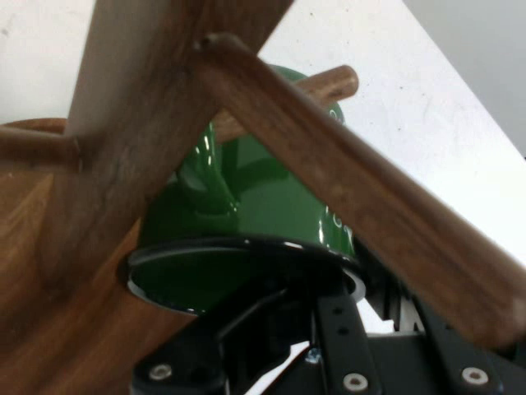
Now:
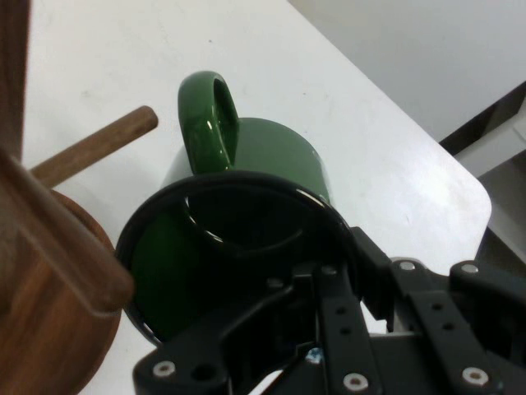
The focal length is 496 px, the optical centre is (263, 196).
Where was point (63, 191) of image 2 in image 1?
hidden
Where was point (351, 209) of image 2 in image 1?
hidden
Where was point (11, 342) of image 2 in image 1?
[88, 310]
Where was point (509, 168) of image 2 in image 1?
out of view
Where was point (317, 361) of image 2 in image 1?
on the gripper
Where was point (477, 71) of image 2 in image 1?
out of view
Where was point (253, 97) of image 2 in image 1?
hidden
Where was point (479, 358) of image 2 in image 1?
on the gripper
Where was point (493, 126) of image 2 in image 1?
out of view
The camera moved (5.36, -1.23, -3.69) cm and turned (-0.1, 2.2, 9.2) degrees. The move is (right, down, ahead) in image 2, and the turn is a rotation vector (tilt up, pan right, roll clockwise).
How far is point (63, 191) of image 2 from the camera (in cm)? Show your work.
Match in image 1: hidden, so can't triangulate
Depth ~ 33.7 cm
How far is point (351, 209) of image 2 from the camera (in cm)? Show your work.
Match in image 1: hidden, so can't triangulate
Depth ~ 46.1 cm
